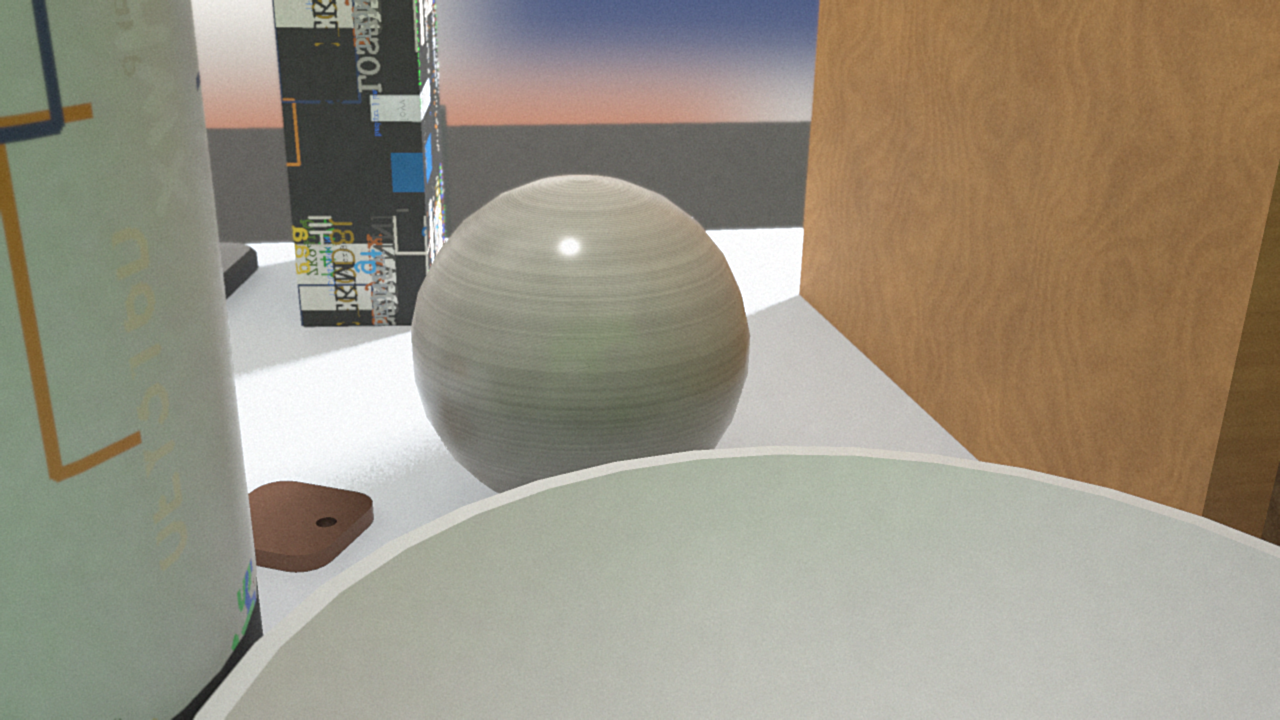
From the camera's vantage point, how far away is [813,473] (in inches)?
6.89

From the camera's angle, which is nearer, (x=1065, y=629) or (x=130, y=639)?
(x=130, y=639)

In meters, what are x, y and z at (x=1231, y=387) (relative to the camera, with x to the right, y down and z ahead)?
(0.092, 0.004, 0.182)

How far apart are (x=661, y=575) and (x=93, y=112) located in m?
0.10

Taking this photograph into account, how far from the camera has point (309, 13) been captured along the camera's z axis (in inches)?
12.02

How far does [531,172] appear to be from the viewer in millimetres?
3813

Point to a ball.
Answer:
(577, 332)

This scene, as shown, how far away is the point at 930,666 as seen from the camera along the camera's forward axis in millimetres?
167

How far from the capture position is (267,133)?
4359 millimetres

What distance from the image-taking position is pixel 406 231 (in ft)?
1.08

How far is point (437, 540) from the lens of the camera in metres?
0.15

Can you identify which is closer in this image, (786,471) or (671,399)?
(786,471)

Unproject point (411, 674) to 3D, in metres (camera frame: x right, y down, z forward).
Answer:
(-0.028, 0.038, 0.143)

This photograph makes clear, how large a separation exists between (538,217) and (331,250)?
0.14m

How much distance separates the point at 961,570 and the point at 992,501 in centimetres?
1.1

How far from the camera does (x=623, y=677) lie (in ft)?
0.53

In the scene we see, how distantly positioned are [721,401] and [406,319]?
0.15 meters
